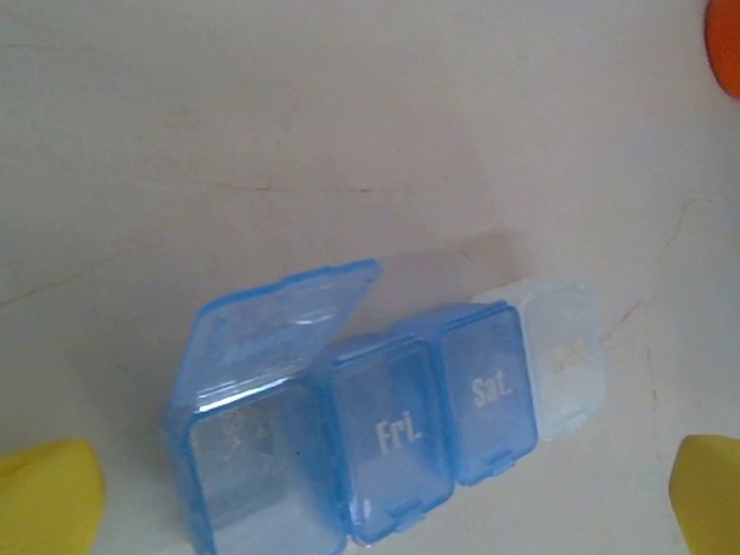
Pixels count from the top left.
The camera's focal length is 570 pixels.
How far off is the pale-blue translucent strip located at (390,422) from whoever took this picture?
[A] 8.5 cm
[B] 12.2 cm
B
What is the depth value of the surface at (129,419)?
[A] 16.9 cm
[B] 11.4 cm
B
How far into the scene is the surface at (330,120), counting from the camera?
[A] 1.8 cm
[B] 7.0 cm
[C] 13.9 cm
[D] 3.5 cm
C
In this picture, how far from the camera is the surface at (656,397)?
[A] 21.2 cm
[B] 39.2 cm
A
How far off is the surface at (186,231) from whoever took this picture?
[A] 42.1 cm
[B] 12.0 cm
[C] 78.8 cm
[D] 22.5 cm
B
